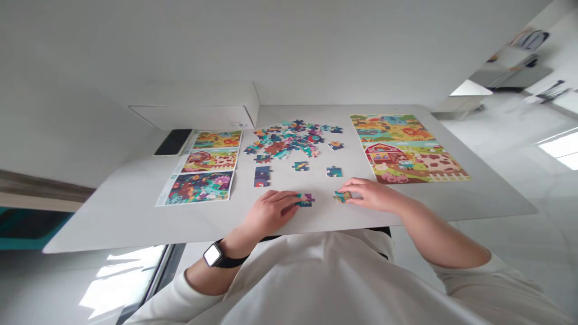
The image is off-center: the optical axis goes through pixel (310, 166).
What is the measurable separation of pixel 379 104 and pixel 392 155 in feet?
1.502

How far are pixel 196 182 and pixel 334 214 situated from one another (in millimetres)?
413

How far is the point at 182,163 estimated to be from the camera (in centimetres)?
46.3

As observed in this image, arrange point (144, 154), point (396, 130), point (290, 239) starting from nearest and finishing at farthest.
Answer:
point (290, 239), point (144, 154), point (396, 130)

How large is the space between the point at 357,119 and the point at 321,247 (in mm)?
651

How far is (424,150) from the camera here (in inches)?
21.42

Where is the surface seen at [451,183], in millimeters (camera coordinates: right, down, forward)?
(457, 72, 461)

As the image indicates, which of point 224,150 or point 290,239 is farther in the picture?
point 224,150

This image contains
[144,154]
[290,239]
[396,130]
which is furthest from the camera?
[396,130]

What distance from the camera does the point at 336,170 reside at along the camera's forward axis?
0.463 metres

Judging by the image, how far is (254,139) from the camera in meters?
0.533

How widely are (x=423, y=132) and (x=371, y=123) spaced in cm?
22.5

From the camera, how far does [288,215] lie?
1.125 ft

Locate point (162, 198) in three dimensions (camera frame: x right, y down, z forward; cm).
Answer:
(-41.0, 11.5, 39.3)

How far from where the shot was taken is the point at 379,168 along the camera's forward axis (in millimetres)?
476

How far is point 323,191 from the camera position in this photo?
1.354 feet

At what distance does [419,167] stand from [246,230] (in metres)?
0.569

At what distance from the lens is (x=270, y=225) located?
0.301m

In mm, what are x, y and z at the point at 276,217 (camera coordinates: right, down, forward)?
(-75, 147, 313)

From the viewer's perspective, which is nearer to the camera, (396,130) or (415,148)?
(415,148)

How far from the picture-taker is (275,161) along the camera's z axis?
1.565ft

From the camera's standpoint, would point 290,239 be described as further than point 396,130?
No

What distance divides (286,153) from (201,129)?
36.7cm
